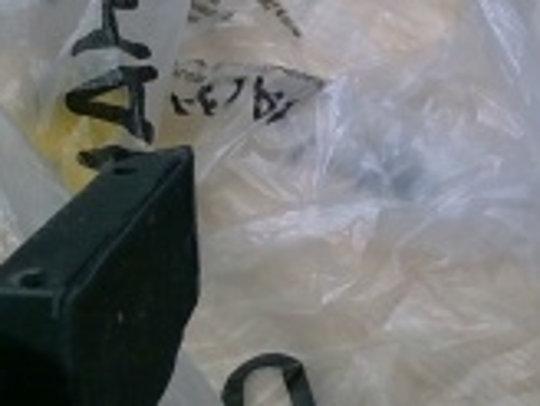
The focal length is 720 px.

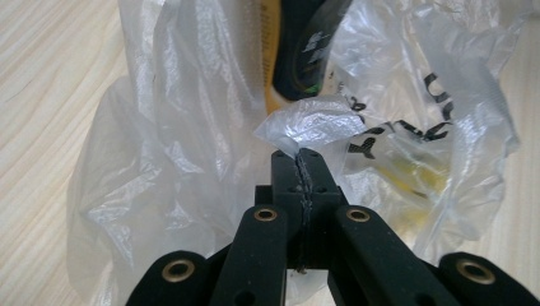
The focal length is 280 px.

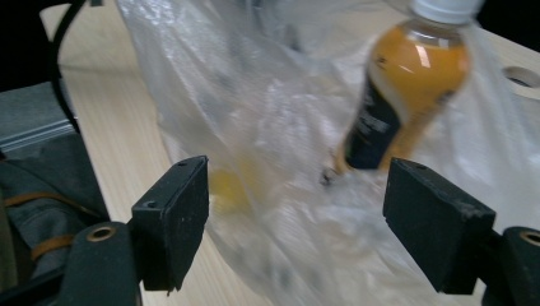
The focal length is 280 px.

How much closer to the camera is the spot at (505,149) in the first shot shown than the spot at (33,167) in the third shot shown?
6.4 inches

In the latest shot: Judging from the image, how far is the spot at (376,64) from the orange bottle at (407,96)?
1.1 inches

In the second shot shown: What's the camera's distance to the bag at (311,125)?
4.0 inches

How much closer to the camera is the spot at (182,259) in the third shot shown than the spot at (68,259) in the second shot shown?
3.3 inches

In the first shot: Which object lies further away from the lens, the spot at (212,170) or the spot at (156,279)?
the spot at (212,170)

